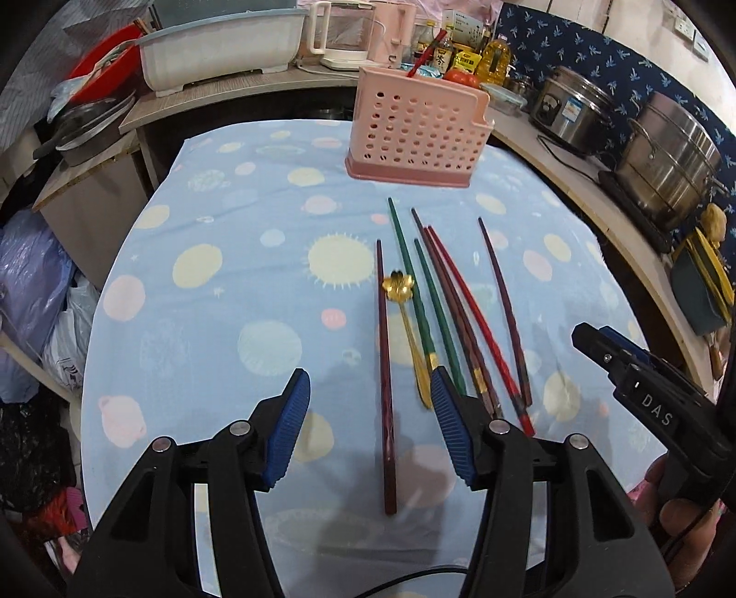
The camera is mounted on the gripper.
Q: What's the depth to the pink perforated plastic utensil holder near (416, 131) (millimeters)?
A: 304mm
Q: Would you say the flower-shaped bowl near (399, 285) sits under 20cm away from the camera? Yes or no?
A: no
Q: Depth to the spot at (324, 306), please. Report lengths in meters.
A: 0.230m
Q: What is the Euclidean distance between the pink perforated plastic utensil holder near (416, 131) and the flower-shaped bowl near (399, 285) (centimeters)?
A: 20.7cm
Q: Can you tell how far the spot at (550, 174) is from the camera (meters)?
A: 0.467m
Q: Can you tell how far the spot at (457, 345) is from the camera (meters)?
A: 0.229m
